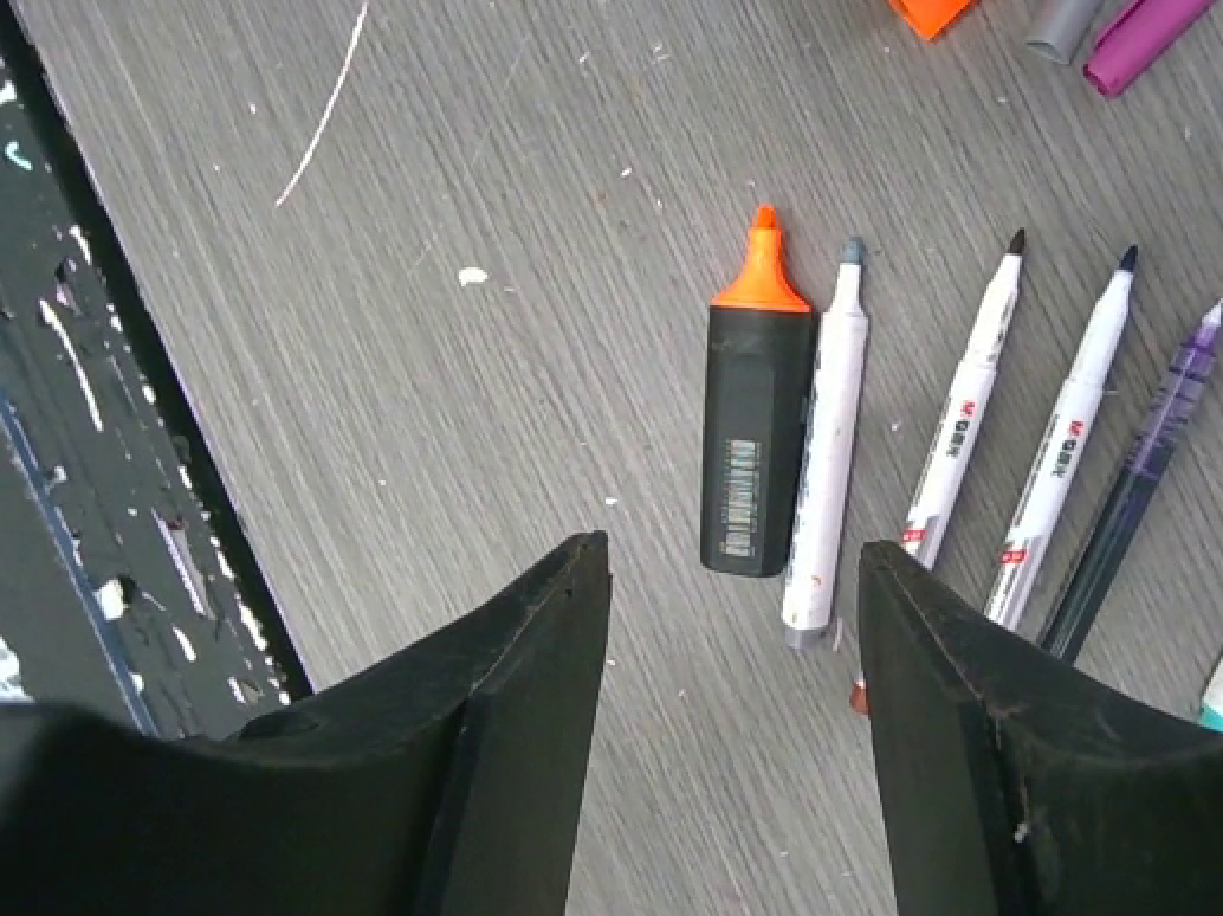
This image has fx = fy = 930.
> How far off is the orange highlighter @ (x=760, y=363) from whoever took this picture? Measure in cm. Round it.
Estimated at 24 centimetres.
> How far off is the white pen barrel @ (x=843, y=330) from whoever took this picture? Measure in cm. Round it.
Estimated at 24 centimetres.
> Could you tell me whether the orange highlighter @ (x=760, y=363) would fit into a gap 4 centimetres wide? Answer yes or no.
yes
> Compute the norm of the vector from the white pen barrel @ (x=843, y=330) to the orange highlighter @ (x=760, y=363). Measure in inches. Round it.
That's roughly 1 inch.
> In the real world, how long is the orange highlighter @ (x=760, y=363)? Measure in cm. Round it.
Looks like 10 centimetres.
